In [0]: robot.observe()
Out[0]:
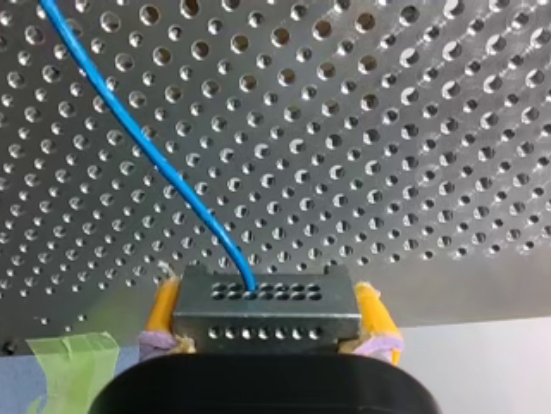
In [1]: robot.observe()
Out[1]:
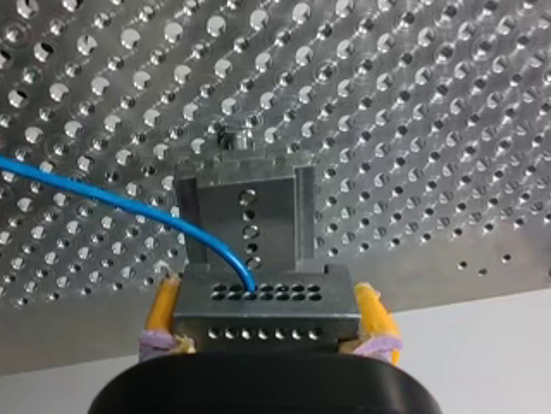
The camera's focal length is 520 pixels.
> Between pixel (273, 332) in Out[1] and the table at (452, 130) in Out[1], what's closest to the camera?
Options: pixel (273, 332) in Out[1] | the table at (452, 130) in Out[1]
pixel (273, 332) in Out[1]
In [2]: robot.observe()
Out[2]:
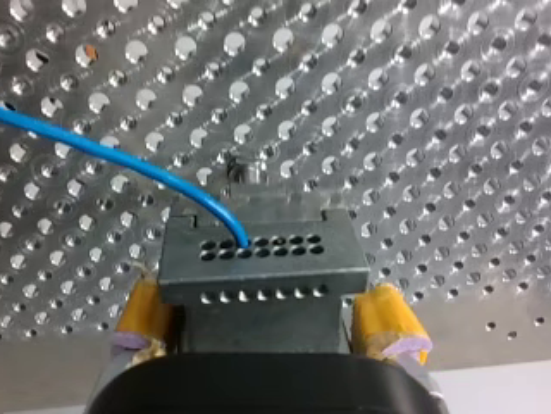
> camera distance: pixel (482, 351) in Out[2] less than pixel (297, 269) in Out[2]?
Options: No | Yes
No
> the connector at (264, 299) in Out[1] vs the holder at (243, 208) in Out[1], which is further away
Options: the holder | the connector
the holder
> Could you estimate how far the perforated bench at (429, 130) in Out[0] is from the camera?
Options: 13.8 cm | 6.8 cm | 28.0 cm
28.0 cm
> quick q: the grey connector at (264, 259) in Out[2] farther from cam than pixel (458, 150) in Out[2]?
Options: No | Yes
No
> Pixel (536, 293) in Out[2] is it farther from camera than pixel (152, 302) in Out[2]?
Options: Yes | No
Yes
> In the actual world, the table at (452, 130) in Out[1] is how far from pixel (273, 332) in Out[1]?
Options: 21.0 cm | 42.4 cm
21.0 cm
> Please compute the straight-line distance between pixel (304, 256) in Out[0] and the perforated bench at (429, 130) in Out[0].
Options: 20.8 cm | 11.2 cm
11.2 cm
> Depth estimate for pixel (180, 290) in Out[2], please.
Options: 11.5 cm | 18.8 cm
11.5 cm
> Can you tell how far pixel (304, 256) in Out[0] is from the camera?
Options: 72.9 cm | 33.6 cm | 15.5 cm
33.6 cm
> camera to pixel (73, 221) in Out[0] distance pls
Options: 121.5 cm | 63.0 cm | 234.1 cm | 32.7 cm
32.7 cm
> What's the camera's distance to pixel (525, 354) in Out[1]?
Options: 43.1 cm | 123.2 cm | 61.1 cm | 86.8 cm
43.1 cm
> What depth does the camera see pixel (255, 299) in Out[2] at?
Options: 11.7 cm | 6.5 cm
11.7 cm
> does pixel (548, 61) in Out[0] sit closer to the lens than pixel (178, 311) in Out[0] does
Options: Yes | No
No
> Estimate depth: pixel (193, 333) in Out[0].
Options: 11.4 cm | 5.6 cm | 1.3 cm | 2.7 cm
11.4 cm
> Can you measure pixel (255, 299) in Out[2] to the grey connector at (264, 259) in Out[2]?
0.9 cm
